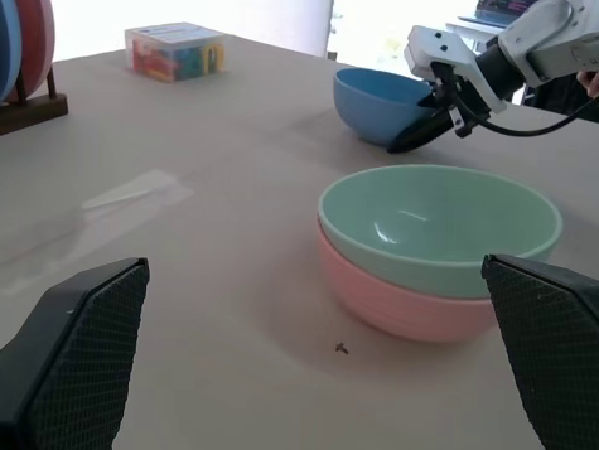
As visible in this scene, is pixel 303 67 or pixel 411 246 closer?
pixel 411 246

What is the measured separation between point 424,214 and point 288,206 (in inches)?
4.67

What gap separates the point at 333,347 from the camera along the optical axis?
282mm

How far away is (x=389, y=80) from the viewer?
595mm

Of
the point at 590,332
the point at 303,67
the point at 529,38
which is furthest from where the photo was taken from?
the point at 303,67

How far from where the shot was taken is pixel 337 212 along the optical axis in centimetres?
32.1

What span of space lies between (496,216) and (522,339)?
0.25 m

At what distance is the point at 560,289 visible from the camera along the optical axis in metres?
0.08

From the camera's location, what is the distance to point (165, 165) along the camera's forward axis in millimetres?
473

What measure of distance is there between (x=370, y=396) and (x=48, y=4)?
0.48 metres

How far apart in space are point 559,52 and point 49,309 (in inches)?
18.21

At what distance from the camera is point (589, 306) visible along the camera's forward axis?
0.07 m

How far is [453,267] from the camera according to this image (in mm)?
227

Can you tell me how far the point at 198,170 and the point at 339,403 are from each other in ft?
0.93

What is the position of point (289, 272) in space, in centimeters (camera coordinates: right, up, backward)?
(-0.7, -3.2, -33.9)

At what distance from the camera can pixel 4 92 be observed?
1.623 feet

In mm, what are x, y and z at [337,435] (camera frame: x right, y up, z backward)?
(18, -99, -234)

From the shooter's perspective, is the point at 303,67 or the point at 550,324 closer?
the point at 550,324

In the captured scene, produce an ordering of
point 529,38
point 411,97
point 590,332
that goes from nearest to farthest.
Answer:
point 590,332
point 529,38
point 411,97

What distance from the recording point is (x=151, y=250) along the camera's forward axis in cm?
35.3

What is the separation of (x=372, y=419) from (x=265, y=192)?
24.2 cm

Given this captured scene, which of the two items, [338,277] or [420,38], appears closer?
[338,277]

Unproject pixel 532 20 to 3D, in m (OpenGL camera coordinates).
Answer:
(0.204, 0.179, -0.443)
